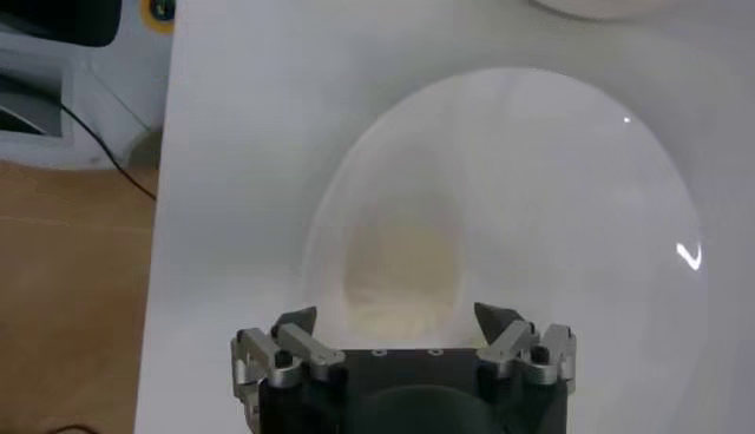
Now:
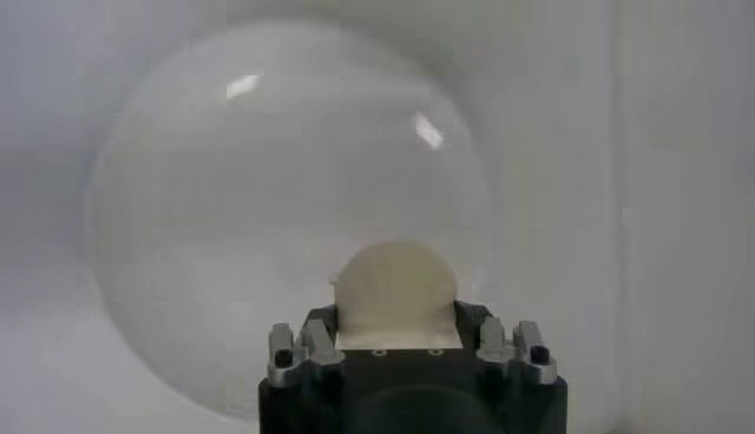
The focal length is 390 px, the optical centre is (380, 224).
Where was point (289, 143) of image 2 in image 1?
[503, 194]
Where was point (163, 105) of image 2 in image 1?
[398, 138]
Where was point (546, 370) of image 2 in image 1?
on the gripper
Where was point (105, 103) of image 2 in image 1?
[335, 126]
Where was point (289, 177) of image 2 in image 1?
[497, 231]
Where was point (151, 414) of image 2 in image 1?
out of view
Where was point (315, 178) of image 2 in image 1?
[522, 236]
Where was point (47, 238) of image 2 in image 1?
[255, 255]
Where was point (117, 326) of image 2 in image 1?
hidden
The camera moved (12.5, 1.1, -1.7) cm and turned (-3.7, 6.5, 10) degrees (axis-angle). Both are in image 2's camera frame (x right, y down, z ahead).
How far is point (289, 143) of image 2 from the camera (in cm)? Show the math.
Same point in image 1: (503, 194)
Lens distortion: small
Without the rotation = (503, 194) rotated by (3.7, -6.5, -10) degrees = (448, 153)
Shift in x = 448 - 289 = 159 px
Pixels from centre = 448 - 380 = 68 px
Depth = (focal length · move right - pixels from centre · move ahead) / shift = (390 · 12.5 - 68 · (-1.7)) / 159 = (4875 - (-115.6)) / 159 = 4990.6 / 159 = 31.4 cm
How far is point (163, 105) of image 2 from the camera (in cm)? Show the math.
Same point in image 1: (398, 138)
Lens distortion: small
Without the rotation = (398, 138) rotated by (3.7, -6.5, -10) degrees = (336, 113)
Shift in x = 336 - 163 = 173 px
Pixels from centre = 336 - 380 = -44 px
Depth = (focal length · move right - pixels from centre · move ahead) / shift = (390 · 12.5 - (-44) · (-1.7)) / 173 = (4875 - 74.8) / 173 = 4800.2 / 173 = 27.7 cm
